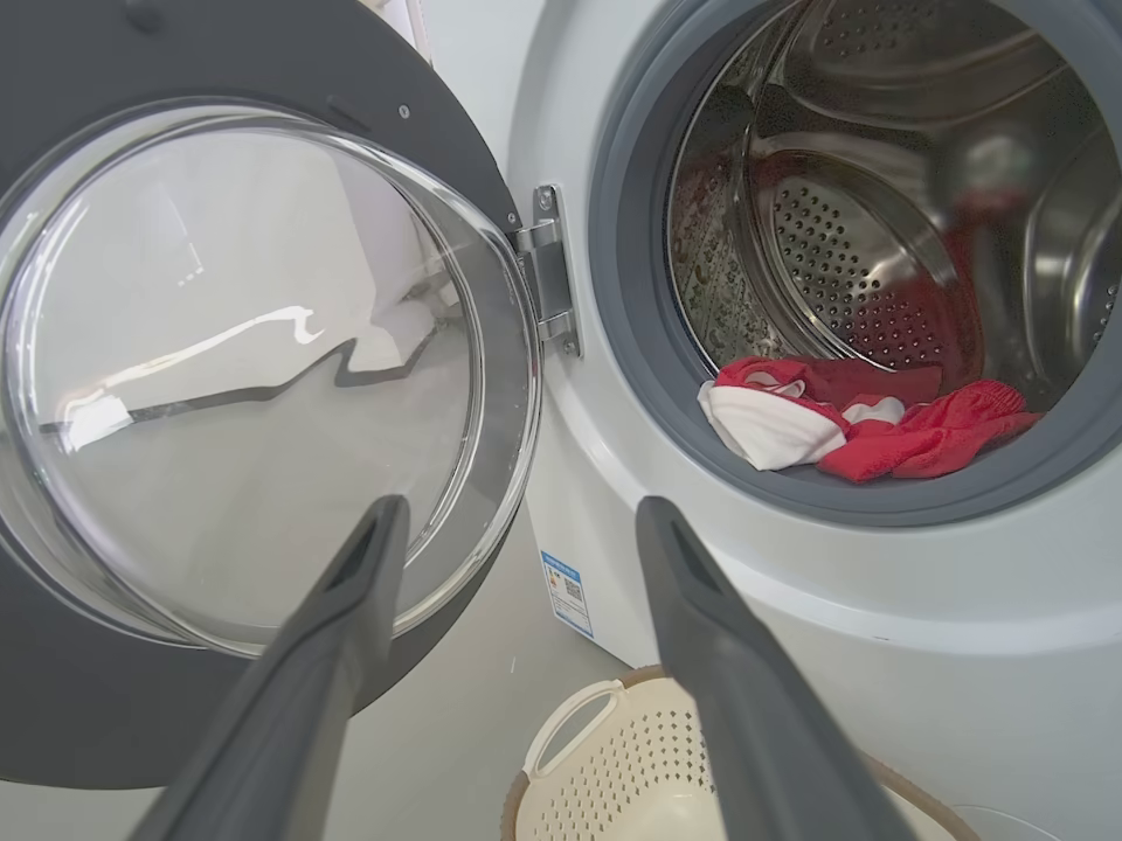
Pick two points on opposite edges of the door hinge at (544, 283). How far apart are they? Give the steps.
Actual size ~ 11.2 cm
Edge pixels: (532, 196), (553, 341)
Size in the image = sqrt((553 - 532)**2 + (341 - 196)**2) = 147 px
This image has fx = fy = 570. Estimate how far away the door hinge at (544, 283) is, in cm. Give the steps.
Depth = focal length * actual size / size in the image = 570 * 11.2 / 147 = 43.4 cm
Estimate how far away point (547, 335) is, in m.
0.47
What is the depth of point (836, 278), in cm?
61.9
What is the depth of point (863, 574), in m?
0.35
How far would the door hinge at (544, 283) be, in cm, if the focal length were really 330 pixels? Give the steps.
Depth = focal length * actual size / size in the image = 330 * 11.2 / 147 = 25.1 cm
